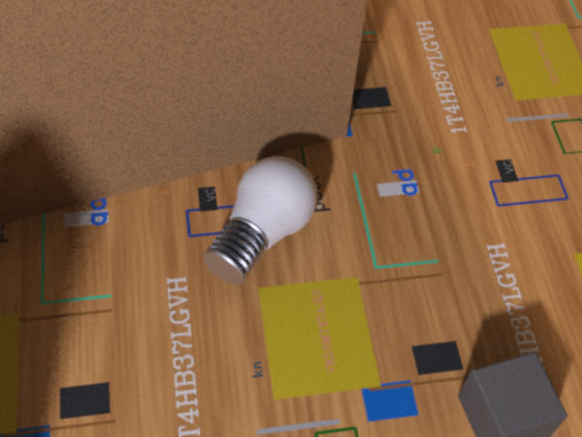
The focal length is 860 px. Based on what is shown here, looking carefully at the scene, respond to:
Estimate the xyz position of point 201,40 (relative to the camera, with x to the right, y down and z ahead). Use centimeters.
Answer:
(-4.3, -8.6, 41.7)

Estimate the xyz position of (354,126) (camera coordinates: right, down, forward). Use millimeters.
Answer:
(39, -57, 528)

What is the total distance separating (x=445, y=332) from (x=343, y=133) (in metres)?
0.140

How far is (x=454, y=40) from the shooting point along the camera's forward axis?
22.55 inches

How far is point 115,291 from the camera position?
45.7 cm

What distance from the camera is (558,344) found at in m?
0.451

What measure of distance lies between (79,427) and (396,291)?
178 millimetres

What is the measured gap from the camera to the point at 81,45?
0.394 metres

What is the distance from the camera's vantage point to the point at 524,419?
0.391m

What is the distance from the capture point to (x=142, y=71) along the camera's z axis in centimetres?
42.0

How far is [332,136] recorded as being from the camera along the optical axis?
51.9 centimetres

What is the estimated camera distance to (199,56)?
42.5cm

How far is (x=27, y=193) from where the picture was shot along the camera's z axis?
0.464m

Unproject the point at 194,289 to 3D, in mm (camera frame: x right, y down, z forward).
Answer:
(-51, 38, 460)
